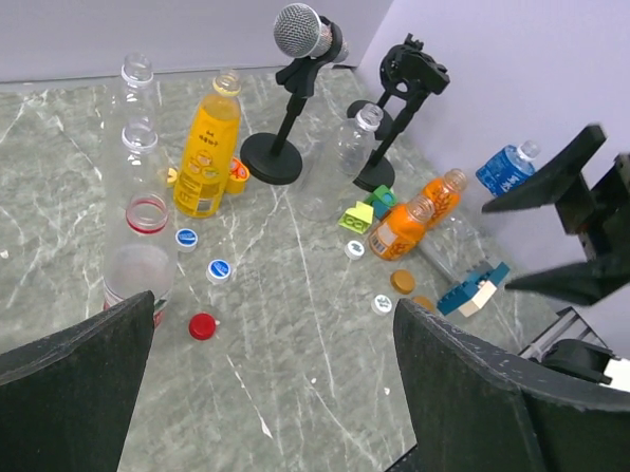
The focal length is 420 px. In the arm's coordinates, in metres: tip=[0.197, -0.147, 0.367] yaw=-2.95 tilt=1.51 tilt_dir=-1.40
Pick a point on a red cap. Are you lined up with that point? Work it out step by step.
Red cap: pixel (203, 325)
Going straight down, the gripper lands at: (161, 462)
Error right in the picture: about 0.019 m
Error up in the picture: about 0.151 m
Picture right, in the arm's axes = (cos(yaw), sin(yaw)) = (cos(-2.95), sin(-2.95)) = (-0.982, -0.190)
Picture up, in the arm's axes = (-sin(yaw), cos(yaw)) = (0.190, -0.982)
Move = error right * picture right + error up * picture up = 0.019 * (-0.982, -0.190) + 0.151 * (0.190, -0.982) = (0.010, -0.152) m
Goal = tip + move = (0.197, -0.147) + (0.010, -0.152) = (0.207, -0.299) m
Length of the move = sqrt(0.010^2 + (-0.152)^2) = 0.152 m
Lined up (within 0.02 m)? 0.152 >= 0.02, so no
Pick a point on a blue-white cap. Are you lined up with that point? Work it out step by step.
Blue-white cap: pixel (187, 237)
Going straight down, the gripper lands at: (161, 462)
Error right in the picture: about -0.021 m (as if seen from straight overhead; perspective puts the point's pixel right of the landing spot)
Error up in the picture: about 0.271 m
Picture right, in the arm's axes = (cos(yaw), sin(yaw)) = (cos(-2.95), sin(-2.95)) = (-0.982, -0.190)
Picture up, in the arm's axes = (-sin(yaw), cos(yaw)) = (0.190, -0.982)
Move = error right * picture right + error up * picture up = -0.021 * (-0.982, -0.190) + 0.271 * (0.190, -0.982) = (0.072, -0.262) m
Goal = tip + move = (0.197, -0.147) + (0.072, -0.262) = (0.269, -0.409) m
Length of the move = sqrt(0.072^2 + (-0.262)^2) = 0.272 m
Lined up (within 0.02 m)? 0.272 >= 0.02, so no
